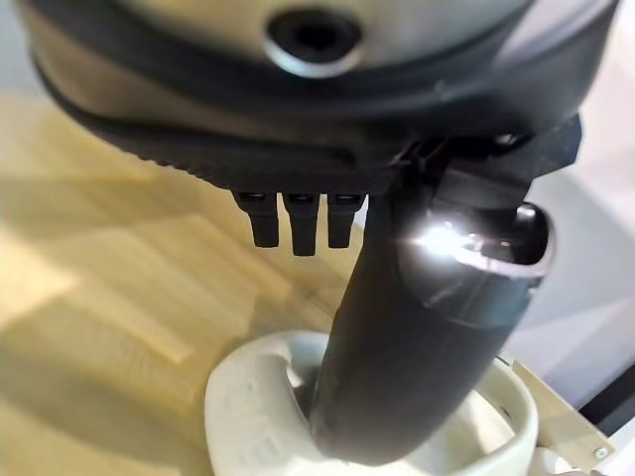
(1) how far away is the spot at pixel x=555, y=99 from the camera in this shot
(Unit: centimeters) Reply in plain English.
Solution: About 5.0 centimeters from the camera.
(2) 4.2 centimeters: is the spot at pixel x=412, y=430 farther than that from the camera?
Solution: yep
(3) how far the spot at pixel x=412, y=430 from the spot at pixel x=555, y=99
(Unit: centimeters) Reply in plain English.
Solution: roughly 8.7 centimeters
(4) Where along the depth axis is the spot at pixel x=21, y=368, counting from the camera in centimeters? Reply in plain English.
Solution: Around 9.5 centimeters.
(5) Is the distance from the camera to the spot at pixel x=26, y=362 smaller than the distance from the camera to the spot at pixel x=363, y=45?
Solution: nope
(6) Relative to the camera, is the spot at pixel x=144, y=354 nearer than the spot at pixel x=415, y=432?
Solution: nope
